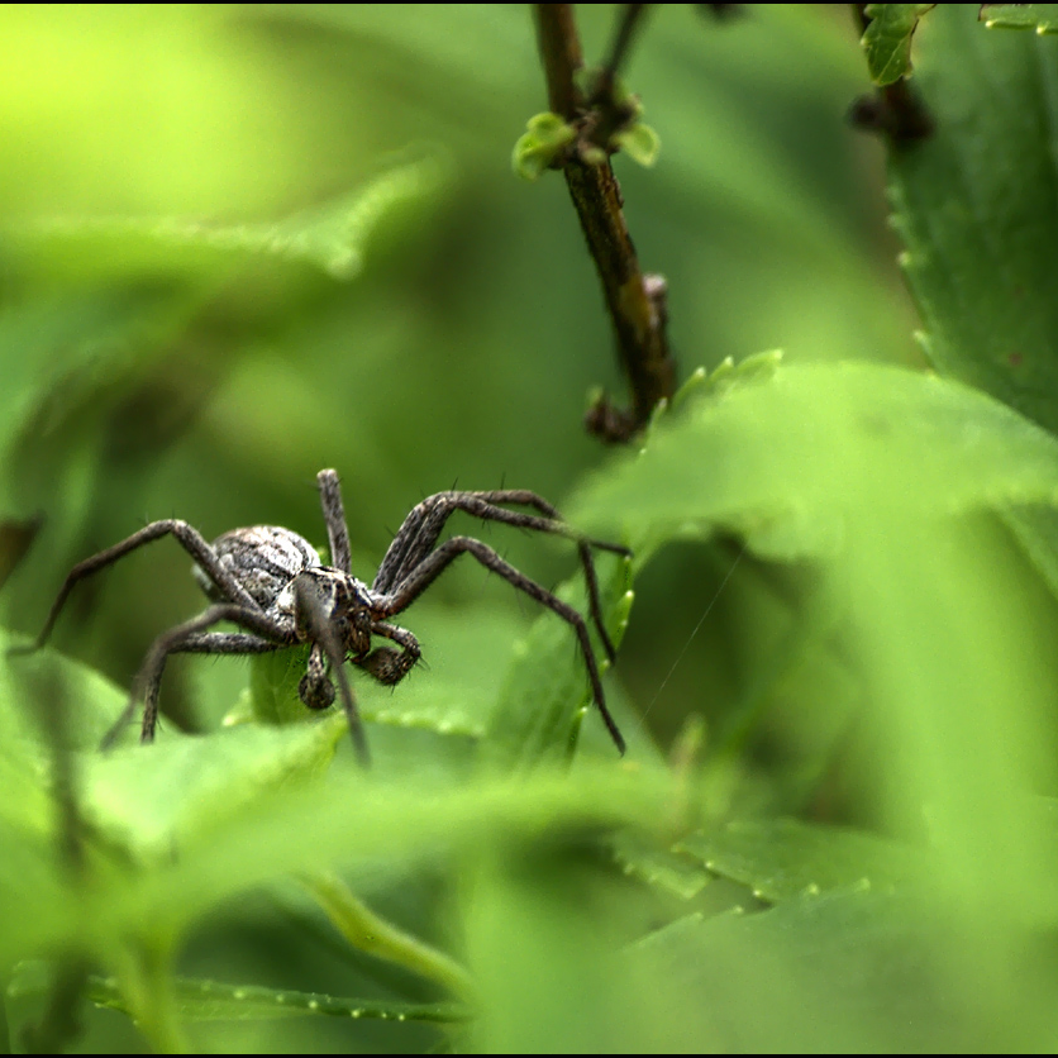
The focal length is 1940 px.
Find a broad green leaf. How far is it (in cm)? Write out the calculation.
Location: (343, 824)
Endpoints: (44, 938), (668, 785)
Span in pixels = √((668 - 44)² + (938 - 785)²) = 642 px
Actual span ≈ 2.9 cm
Depth = focal length · actual span / span in pixels = 1940 · 2.9 / 642 = 8.8 cm
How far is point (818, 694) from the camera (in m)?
0.18
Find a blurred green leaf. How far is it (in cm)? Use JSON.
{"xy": [835, 460], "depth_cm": 9.0}
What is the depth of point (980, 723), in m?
0.09
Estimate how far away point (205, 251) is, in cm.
18.0
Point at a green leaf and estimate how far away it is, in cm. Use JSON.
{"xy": [1035, 277], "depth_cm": 13.2}
